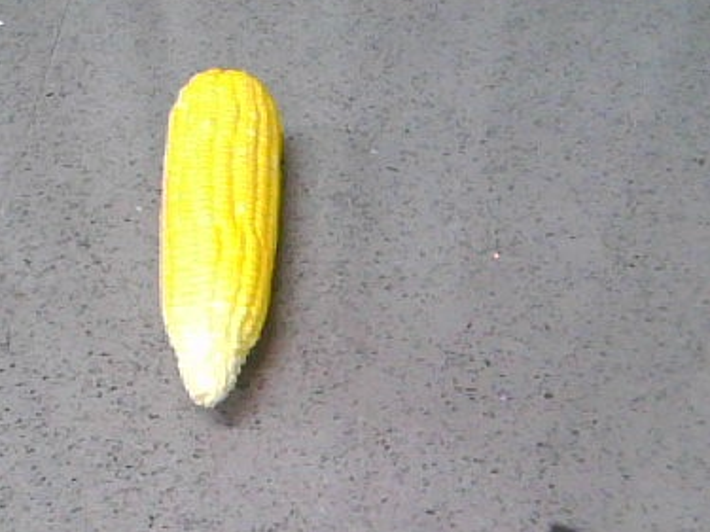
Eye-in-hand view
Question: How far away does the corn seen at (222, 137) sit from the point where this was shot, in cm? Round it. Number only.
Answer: 39

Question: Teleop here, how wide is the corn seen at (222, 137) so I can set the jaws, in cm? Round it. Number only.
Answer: 5

